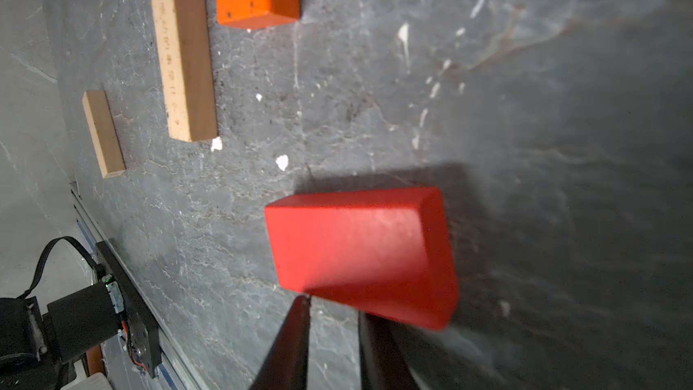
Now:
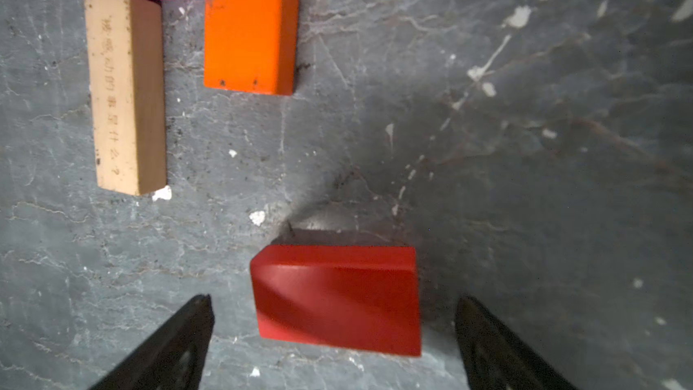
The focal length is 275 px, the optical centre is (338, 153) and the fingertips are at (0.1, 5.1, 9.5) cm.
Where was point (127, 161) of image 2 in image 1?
[182, 111]
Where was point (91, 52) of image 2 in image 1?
[155, 19]
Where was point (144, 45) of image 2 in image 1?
[186, 3]
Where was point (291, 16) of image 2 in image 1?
out of view
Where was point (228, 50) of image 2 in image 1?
out of view
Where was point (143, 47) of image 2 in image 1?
[184, 5]
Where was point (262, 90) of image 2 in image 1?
[259, 12]
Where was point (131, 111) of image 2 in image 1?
[179, 65]
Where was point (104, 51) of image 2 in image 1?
[161, 15]
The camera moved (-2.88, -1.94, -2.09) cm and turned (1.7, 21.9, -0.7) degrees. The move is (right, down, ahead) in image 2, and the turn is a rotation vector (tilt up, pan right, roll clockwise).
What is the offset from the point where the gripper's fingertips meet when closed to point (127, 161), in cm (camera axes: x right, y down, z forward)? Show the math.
Match in image 1: (182, 111)
Lens distortion: small
With the camera's turn undone = (182, 111) rotated by (-1.7, -21.9, 0.7) degrees = (-5, 101)
Shift in x = -5 - 127 = -132 px
Pixels from centre = -5 - 338 = -343 px
Depth = (focal length * move right - pixels from centre * move ahead) / shift = (275 * (-2.88) - (-343) * (-2.09)) / (-132) = (-792 - 716.87) / (-132) = -1508.87 / (-132) = 11.4 cm
Right of the camera = (x - centre x) * depth / focal length = (127 - 338) * 11.4 / 275 = -8.7 cm
Down from the camera = (y - centre y) * depth / focal length = (161 - 153) * 11.4 / 275 = 0.3 cm
Offset = (right, down, depth) - fingertips = (-8.7, 0.3, 11.4) - (0.1, 5.1, 9.5) = (-8.8, -4.8, 1.9) cm
Between the fingers? no
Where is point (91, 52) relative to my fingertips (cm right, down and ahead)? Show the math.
Match in image 1: (155, 19)
Lens distortion: small
With the camera's turn undone = (155, 19) rotated by (-1.7, -21.9, 0.7) degrees = (-53, -34)
Shift in x = -53 - 91 = -144 px
Pixels from centre = -53 - 338 = -391 px
Depth = (focal length * move right - pixels from centre * move ahead) / shift = (275 * (-2.88) - (-391) * (-2.09)) / (-144) = (-792 - 817.19) / (-144) = -1609.19 / (-144) = 11.2 cm
Right of the camera ~ -10.1 cm
Down from the camera ~ -3.9 cm
Offset = (right, down, depth) - fingertips = (-10.1, -3.9, 11.2) - (0.1, 5.1, 9.5) = (-10.2, -9.0, 1.7) cm
Between the fingers? no
